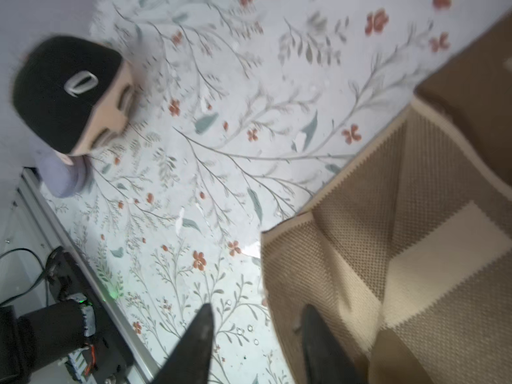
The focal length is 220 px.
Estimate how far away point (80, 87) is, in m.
0.213
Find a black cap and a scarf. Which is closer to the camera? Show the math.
Black cap: at (61, 92), depth ~ 21.1 cm
Scarf: at (421, 255), depth ~ 14.3 cm
Depths: 14.3 < 21.1
Answer: scarf
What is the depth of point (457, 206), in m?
0.138
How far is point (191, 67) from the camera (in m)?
0.247
